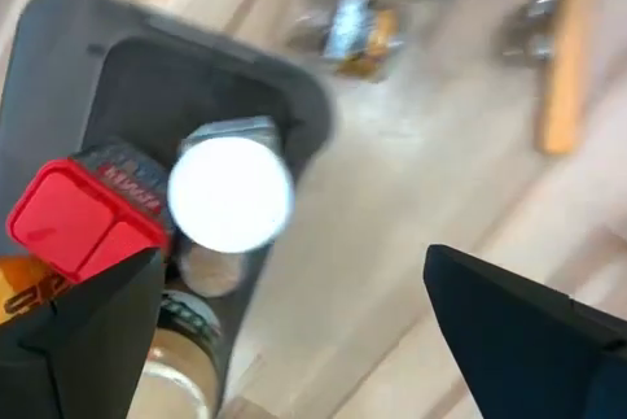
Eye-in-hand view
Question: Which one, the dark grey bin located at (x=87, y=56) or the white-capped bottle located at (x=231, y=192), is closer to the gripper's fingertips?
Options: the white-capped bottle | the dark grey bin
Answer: the white-capped bottle

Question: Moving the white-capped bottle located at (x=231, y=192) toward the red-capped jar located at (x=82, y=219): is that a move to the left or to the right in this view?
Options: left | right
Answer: left

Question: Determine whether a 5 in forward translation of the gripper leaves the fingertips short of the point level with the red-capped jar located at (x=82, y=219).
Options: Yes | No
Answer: No

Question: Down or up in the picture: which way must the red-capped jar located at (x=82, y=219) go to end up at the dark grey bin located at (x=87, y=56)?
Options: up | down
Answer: up

